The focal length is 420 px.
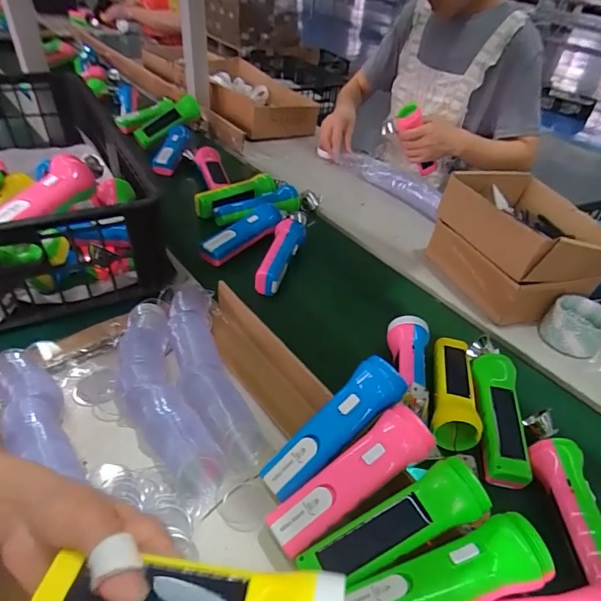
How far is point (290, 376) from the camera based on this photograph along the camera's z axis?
47.1 centimetres

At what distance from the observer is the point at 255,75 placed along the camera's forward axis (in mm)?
1413

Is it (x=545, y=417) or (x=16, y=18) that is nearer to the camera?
(x=545, y=417)

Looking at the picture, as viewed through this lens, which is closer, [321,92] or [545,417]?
[545,417]

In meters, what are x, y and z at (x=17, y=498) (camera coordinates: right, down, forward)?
(-0.173, 0.122, 0.246)

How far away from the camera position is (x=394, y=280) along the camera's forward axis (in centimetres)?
72.6

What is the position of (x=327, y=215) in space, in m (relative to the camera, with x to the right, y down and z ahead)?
(0.054, -0.160, 0.868)

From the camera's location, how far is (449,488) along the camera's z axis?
314 mm

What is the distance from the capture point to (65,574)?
21.0 cm

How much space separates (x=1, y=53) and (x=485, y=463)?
6.804 ft

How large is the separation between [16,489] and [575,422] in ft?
1.970

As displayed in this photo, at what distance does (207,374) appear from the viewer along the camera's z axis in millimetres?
446

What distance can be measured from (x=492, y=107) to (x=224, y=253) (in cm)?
75.1

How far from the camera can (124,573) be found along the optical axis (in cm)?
19.4

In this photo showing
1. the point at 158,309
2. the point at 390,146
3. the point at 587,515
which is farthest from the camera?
the point at 390,146

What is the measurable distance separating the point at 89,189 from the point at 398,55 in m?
0.944

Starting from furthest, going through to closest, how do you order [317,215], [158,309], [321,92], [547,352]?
[321,92] → [317,215] → [547,352] → [158,309]

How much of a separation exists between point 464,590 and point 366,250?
61.6 cm

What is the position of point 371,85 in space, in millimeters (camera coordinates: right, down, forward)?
(201, -583, 1272)

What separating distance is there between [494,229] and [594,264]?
15.1 cm

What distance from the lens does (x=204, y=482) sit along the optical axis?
378mm

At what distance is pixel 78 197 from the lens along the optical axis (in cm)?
57.7

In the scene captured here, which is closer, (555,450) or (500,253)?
(555,450)
